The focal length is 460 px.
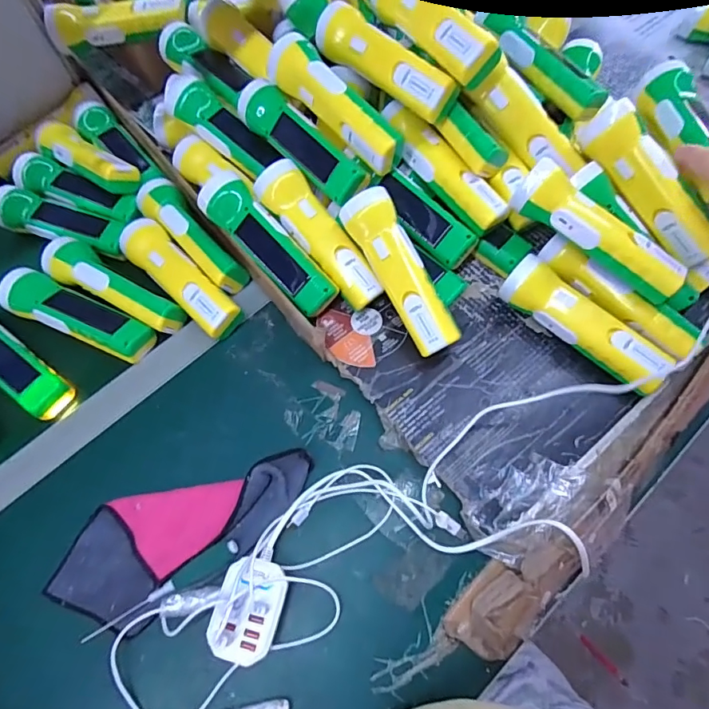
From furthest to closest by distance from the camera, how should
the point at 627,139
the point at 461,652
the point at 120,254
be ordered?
the point at 120,254
the point at 627,139
the point at 461,652

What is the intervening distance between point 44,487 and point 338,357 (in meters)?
0.306

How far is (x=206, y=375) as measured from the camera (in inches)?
18.97

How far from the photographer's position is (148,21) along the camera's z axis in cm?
58.5

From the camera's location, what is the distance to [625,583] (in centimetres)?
106.8

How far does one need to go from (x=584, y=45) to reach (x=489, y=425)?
471 millimetres

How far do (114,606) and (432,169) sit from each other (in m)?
0.503

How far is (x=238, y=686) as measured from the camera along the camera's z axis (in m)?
0.372

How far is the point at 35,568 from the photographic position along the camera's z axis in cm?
41.0

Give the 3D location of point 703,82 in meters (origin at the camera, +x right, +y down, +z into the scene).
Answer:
(0.460, -0.359, 0.609)

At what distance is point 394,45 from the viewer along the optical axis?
45.4 cm

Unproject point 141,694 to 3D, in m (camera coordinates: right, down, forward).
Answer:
(-0.170, 0.272, 0.370)

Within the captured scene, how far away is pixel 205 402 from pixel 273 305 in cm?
12.8

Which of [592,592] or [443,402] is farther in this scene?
[592,592]

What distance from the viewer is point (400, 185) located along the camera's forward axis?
1.617 feet

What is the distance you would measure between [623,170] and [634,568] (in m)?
0.999

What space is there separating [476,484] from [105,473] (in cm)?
34.7

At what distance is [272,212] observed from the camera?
478 mm

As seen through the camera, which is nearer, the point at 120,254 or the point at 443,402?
the point at 443,402

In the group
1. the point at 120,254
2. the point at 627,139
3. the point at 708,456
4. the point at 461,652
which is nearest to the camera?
the point at 461,652

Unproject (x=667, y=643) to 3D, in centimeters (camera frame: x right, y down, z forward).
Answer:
(64.6, 59.5, 95.1)

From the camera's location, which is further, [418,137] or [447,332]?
[418,137]

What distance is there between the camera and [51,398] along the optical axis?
18.20 inches
